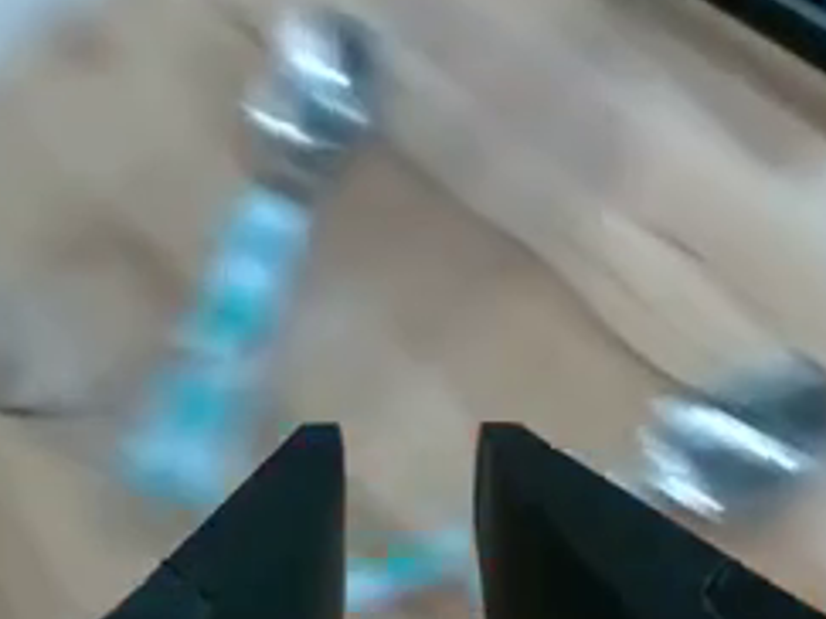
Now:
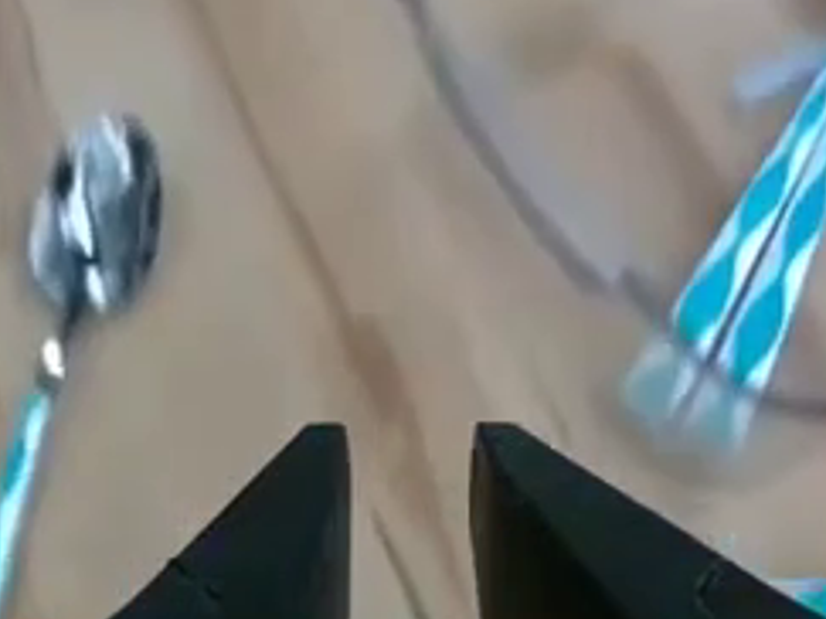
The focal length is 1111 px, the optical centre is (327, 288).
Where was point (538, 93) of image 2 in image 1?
[74, 285]
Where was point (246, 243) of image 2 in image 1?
out of view
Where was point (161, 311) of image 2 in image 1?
out of view
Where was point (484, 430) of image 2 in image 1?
on the gripper
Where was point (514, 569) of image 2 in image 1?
on the gripper
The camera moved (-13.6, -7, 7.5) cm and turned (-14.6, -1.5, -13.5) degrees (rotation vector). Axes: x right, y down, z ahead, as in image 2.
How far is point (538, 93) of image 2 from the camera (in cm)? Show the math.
Match in image 1: (74, 285)
Lens distortion: small
With the camera's turn undone = (74, 285) rotated by (14.6, 1.5, 13.5) degrees = (137, -60)
Disparity in x = 137 - 538 = -401 px
Pixels from centre = 137 - 327 = -190 px
Depth = (focal length × move right - pixels from centre × move ahead) / disparity = (1111 × (-13.6) - (-190) × 7.5) / (-401) = (-15109.6 - (-1425)) / (-401) = -13684.6 / (-401) = 34.1 cm
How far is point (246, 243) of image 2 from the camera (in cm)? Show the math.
Match in image 1: out of view, so can't triangulate
Depth ≈ 33.2 cm
